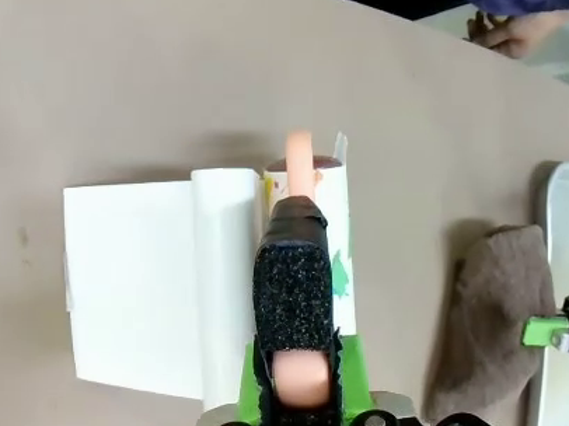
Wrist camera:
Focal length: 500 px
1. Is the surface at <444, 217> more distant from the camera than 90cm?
No
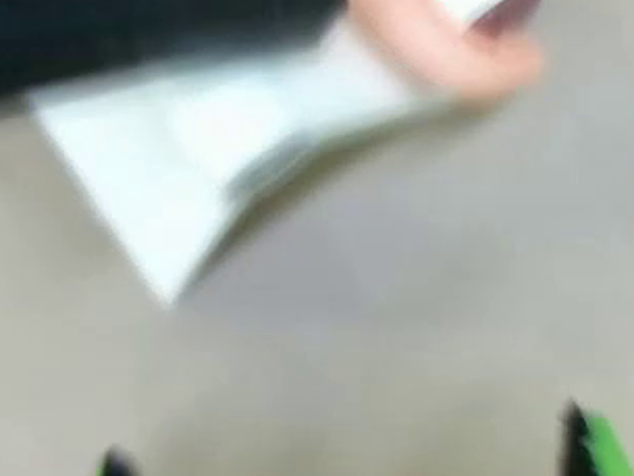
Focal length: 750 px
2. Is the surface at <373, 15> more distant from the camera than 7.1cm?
Yes
